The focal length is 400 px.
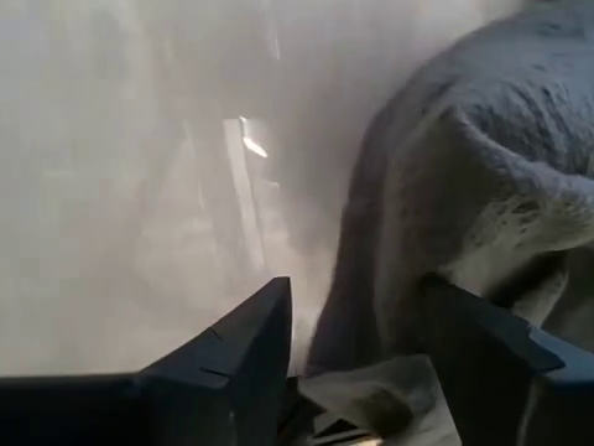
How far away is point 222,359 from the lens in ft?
0.206

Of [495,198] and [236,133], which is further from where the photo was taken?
[236,133]

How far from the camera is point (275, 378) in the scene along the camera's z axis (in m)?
0.085

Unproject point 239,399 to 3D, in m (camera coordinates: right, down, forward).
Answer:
(-0.009, 0.027, 0.061)

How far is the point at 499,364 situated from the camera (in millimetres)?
65

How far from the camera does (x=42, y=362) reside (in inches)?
11.35

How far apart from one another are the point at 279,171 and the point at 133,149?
84mm

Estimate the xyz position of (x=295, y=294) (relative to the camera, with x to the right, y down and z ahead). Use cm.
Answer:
(-0.1, 5.1, 28.7)

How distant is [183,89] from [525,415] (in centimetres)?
21.6

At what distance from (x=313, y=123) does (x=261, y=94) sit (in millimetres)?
34

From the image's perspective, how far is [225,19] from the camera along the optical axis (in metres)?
0.210

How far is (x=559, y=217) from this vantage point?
0.308 feet

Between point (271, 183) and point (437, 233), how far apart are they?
15.7 cm

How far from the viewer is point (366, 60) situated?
0.737 feet

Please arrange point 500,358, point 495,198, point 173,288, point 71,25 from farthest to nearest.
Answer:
1. point 173,288
2. point 71,25
3. point 495,198
4. point 500,358

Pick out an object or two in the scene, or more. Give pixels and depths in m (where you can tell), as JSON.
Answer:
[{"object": "grey towel", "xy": [381, 390]}, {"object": "cloth", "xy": [515, 186], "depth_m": 0.091}]

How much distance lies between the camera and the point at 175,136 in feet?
0.762

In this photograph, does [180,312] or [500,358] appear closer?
[500,358]
